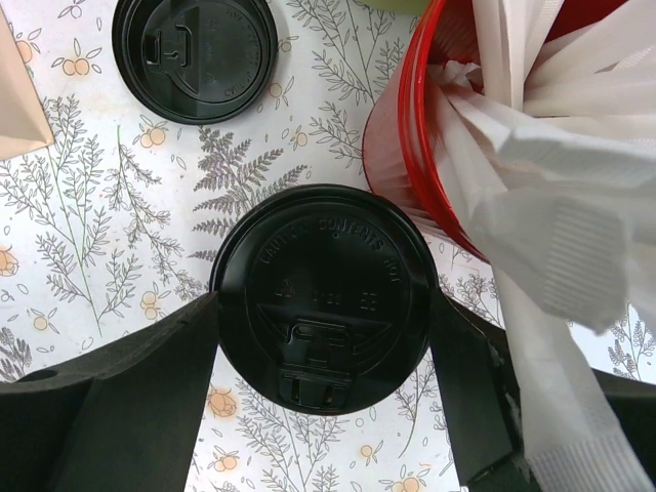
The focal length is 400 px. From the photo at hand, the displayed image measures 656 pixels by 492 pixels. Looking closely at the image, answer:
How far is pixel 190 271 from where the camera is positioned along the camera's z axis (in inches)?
10.39

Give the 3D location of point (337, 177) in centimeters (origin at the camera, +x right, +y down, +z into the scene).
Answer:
(0.6, -4.6, 25.6)

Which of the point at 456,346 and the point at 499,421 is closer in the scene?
the point at 499,421

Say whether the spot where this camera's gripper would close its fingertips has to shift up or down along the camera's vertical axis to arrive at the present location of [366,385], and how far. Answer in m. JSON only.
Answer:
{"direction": "down", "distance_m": 0.030}

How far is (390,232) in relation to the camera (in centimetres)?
14.1

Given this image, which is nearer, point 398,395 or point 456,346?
point 456,346

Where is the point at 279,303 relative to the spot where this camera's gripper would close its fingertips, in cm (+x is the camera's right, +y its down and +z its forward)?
(-1.6, 0.0, -0.5)

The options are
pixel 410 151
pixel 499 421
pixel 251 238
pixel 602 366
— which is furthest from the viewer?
pixel 602 366

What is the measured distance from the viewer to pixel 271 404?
277mm

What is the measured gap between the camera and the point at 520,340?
2.59 inches

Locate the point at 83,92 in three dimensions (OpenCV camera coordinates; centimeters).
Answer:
(-15.2, -9.8, 24.8)

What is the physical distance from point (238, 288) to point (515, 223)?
0.10m

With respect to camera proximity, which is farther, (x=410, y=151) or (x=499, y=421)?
(x=410, y=151)

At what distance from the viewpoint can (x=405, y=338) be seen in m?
0.14

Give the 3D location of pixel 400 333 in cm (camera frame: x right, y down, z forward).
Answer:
(2.6, 3.0, 14.3)

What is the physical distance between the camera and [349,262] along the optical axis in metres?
0.14

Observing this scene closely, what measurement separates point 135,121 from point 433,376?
0.769 feet

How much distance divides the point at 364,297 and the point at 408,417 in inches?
6.82

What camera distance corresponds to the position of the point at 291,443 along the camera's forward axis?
281mm

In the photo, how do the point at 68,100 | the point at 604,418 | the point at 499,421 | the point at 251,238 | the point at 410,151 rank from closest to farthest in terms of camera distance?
1. the point at 604,418
2. the point at 499,421
3. the point at 410,151
4. the point at 251,238
5. the point at 68,100

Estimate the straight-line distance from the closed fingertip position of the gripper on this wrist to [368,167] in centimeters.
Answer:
11.7

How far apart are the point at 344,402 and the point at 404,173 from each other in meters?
0.08

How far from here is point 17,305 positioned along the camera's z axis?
267mm

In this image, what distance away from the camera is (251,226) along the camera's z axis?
143mm

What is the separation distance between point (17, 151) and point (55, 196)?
3.5 cm

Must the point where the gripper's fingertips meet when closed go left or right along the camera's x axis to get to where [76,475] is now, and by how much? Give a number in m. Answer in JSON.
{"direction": "left", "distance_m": 0.036}

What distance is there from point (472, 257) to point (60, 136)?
0.27 meters
